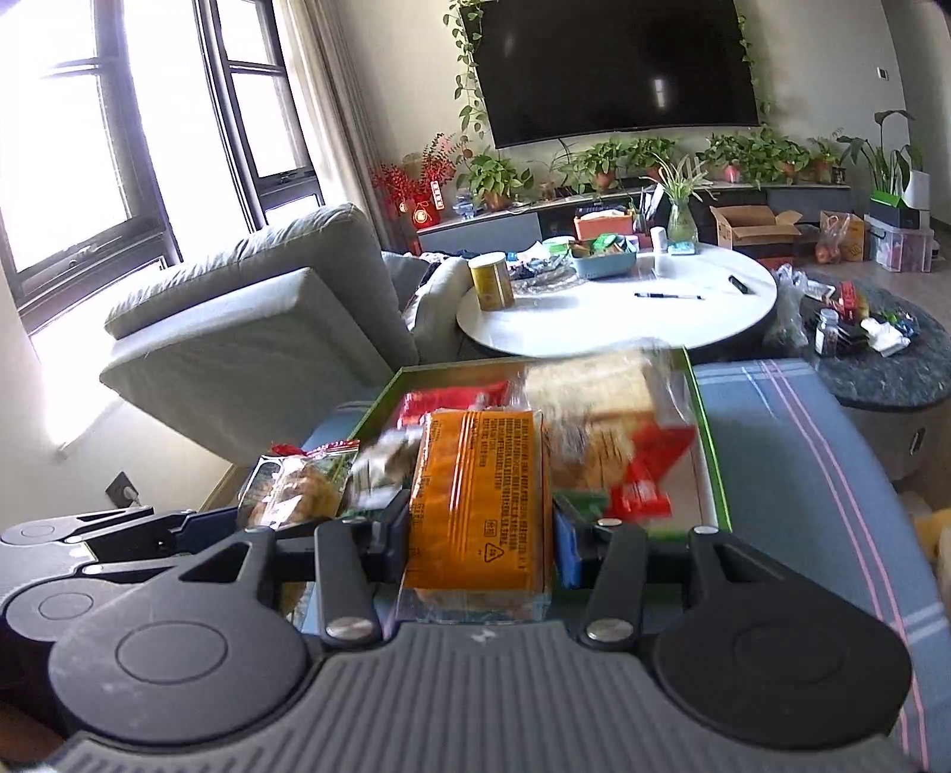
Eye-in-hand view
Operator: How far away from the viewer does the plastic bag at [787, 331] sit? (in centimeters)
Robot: 67.1 centimetres
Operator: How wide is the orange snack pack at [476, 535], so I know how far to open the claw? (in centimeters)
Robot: 3.6 centimetres
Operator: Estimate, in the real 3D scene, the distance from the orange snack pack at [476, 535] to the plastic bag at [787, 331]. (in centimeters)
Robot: 81.7 centimetres
